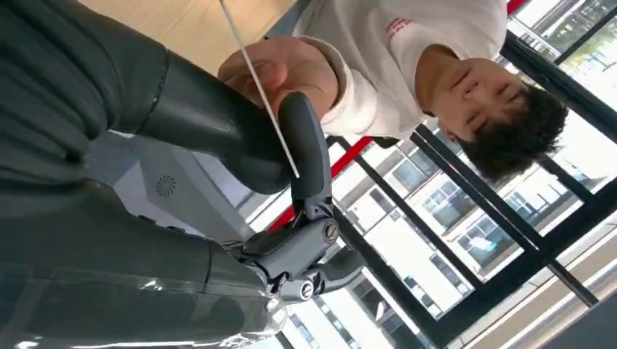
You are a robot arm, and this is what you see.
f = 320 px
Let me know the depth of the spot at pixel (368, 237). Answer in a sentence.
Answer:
The spot at pixel (368, 237) lies at roughly 3.33 meters from the camera.
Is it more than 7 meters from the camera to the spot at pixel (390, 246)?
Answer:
no
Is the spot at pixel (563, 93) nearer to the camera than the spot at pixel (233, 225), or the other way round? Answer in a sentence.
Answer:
Of the spot at pixel (233, 225) and the spot at pixel (563, 93), the shallower in depth is the spot at pixel (233, 225).
